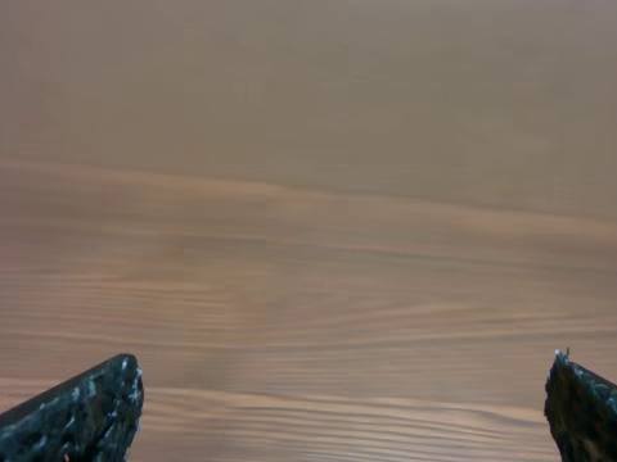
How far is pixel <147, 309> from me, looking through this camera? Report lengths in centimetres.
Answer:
37.0 cm
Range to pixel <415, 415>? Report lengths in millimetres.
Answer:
289 mm
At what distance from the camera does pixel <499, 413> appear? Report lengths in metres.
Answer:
0.292 m
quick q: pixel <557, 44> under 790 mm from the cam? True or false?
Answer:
true
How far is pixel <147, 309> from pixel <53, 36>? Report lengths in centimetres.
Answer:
40.9 cm
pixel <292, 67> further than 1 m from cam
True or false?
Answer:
false
